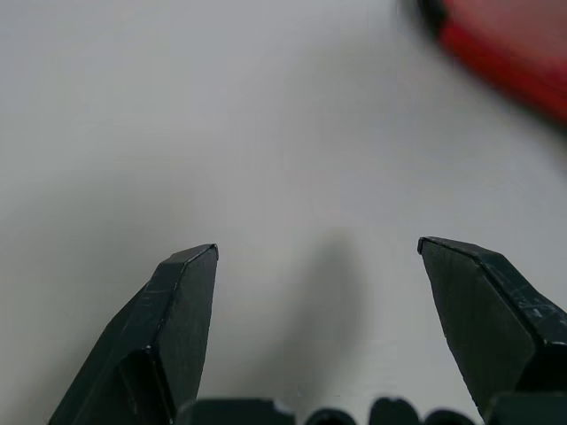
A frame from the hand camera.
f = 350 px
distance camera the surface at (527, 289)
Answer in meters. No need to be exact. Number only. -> 0.07
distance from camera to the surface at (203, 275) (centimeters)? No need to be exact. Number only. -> 9
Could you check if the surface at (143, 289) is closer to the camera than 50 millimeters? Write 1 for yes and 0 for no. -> 0
